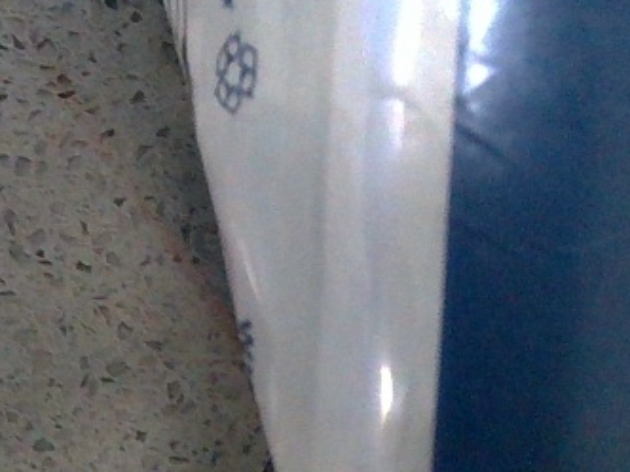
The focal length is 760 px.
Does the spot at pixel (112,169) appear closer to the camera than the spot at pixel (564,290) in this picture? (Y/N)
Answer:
N
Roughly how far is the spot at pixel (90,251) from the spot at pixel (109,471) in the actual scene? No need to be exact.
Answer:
~36 mm
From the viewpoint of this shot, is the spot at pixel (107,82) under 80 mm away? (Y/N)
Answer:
N
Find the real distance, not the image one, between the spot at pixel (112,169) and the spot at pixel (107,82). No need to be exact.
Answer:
~13 mm
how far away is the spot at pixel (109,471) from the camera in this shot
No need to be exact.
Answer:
~119 mm
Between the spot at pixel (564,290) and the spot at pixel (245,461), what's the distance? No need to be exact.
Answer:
~94 mm
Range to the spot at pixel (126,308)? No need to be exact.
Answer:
~118 mm
